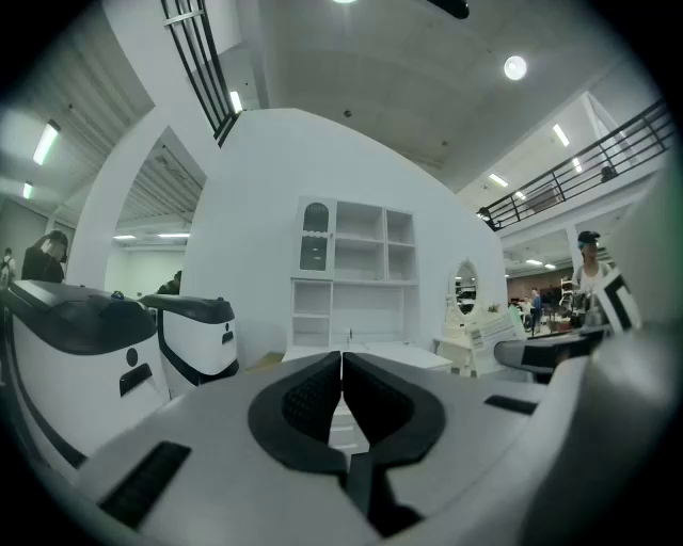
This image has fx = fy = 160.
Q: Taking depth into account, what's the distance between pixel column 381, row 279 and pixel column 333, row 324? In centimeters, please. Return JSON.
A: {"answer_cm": 56}
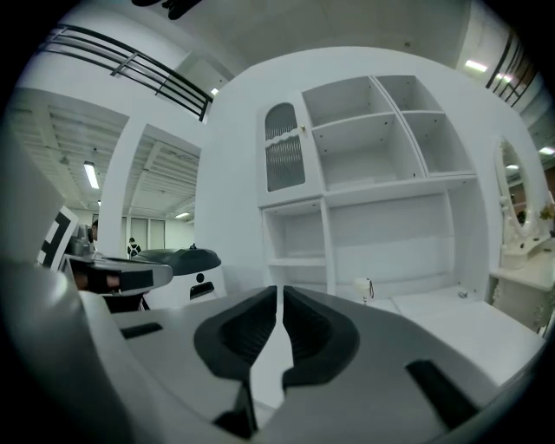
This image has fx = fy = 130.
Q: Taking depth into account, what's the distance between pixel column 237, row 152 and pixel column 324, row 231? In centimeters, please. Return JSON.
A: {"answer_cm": 112}
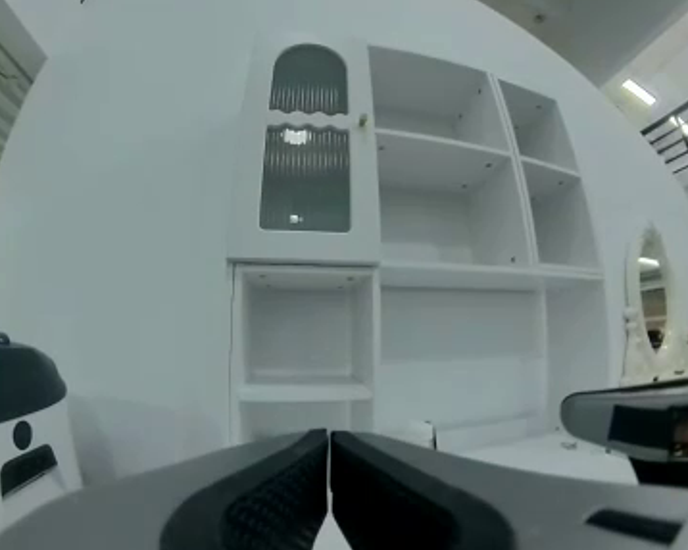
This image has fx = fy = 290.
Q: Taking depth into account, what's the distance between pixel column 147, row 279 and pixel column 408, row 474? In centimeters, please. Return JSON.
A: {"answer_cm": 91}
